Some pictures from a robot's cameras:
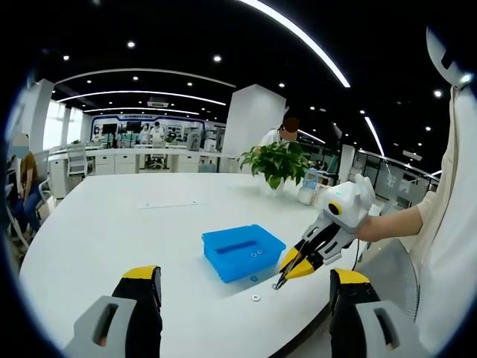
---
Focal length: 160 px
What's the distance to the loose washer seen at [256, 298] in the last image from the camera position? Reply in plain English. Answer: The loose washer seen at [256, 298] in the last image sits about 9.8 inches away.
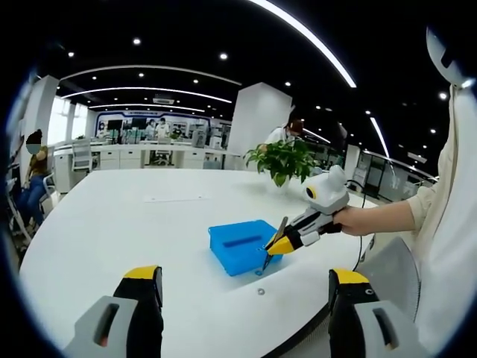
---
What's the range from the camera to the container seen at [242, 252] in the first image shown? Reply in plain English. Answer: About 14.9 inches.
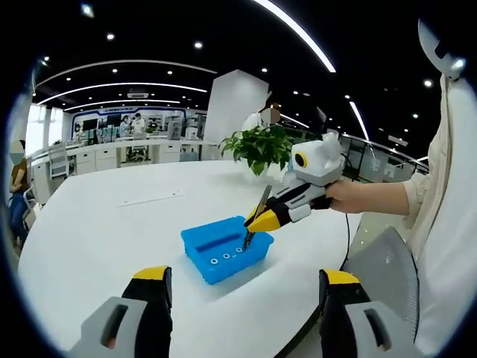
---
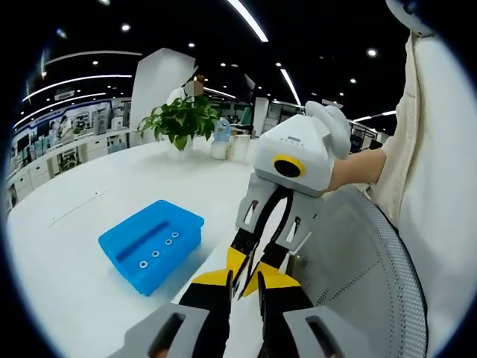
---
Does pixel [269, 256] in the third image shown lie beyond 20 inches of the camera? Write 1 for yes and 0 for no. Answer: 0
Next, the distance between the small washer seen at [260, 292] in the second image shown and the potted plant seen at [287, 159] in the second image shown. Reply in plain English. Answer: My estimate is 25.7 inches.
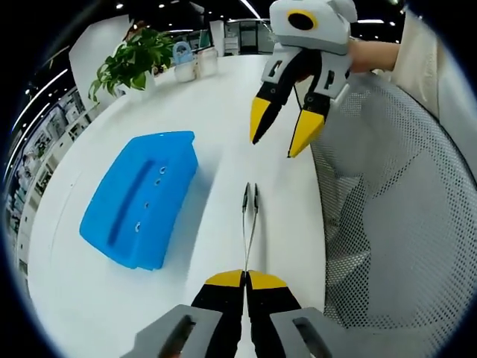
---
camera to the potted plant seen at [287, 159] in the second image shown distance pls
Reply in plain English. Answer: Close to 30.3 inches.
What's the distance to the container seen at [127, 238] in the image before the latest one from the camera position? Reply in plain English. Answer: That's 8.5 inches.
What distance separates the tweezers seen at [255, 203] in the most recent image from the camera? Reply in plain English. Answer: 6.8 inches from the camera.
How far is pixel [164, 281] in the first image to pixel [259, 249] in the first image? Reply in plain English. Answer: I get 10.0 inches.
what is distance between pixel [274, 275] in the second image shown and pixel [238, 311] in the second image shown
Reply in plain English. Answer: Straight line: 4.8 inches.
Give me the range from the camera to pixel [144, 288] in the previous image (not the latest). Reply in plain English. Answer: The depth is 5.9 inches.
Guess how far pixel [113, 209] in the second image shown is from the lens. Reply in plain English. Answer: Estimated at 15.0 inches.
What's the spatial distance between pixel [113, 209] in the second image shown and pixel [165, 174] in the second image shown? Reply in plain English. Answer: Roughly 21.0 inches.
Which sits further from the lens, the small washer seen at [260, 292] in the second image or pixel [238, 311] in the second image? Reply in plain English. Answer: That would be the small washer seen at [260, 292] in the second image.
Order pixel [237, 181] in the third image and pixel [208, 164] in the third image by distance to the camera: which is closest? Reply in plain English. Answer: Pixel [237, 181] in the third image, I think.
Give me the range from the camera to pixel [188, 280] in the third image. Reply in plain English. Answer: 9.6 inches, roughly.
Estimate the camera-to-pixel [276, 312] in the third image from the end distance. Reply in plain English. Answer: Estimated at 8.2 inches.
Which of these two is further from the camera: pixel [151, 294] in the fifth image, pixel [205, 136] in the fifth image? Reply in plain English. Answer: The farther one is pixel [205, 136] in the fifth image.
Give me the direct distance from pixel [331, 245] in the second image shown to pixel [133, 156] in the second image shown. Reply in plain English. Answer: Just about 103.4 inches.
